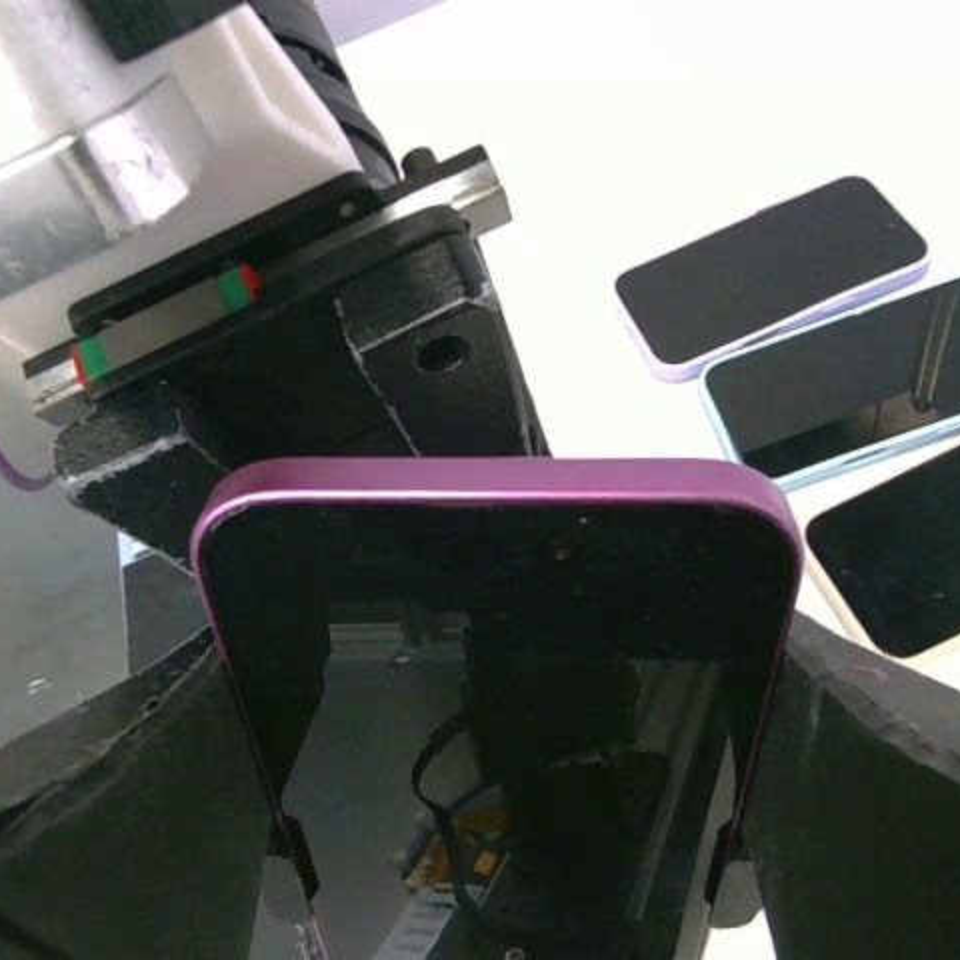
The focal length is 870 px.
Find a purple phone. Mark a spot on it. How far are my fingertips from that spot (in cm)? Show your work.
Where the fingertips would meet: at (499, 591), depth ≈ 14.9 cm
Purple phone: at (527, 605), depth ≈ 10.7 cm
Forward = object depth − fingertip depth = 10.7 − 14.9 = -4.2 cm
Right of the fingertips ≈ 0.4 cm
Down from the fingertips ≈ -0.3 cm
Distance = √(forward² + right² + down²) = √((-4.2)² + 0.4² + (-0.3)²) = 4.2 cm
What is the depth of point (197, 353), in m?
0.13
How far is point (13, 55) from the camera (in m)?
0.07
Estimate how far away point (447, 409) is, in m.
0.14
